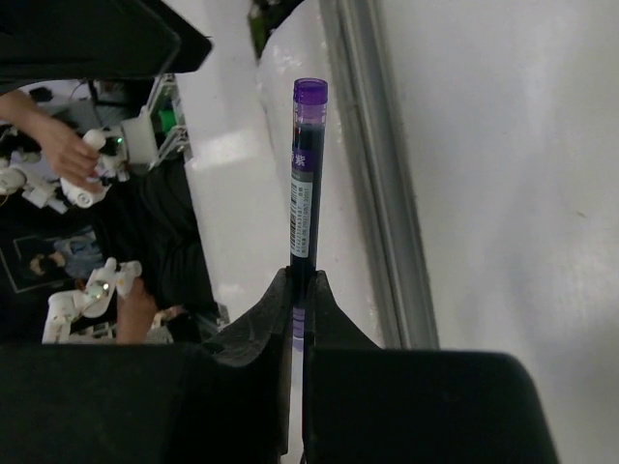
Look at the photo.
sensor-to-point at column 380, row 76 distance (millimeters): 286
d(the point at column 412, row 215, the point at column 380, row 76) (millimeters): 107
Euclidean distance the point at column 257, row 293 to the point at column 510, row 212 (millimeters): 460
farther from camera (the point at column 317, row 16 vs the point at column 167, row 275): point at column 167, row 275
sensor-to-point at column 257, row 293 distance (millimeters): 612
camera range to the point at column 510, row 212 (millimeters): 219
